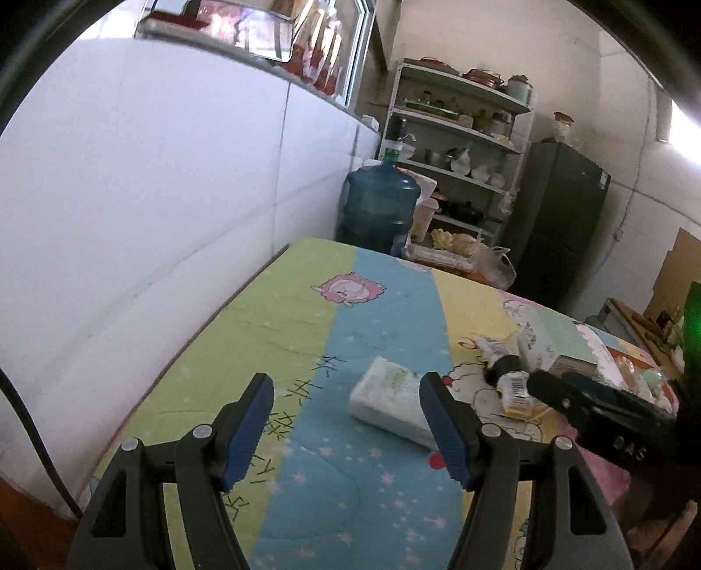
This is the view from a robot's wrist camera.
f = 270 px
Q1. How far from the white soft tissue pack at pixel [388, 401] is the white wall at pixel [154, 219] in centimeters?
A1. approximately 21.2cm

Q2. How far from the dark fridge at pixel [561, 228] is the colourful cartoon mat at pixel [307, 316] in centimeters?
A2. approximately 200.1cm

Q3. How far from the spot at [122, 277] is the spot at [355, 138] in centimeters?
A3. approximately 90.2cm

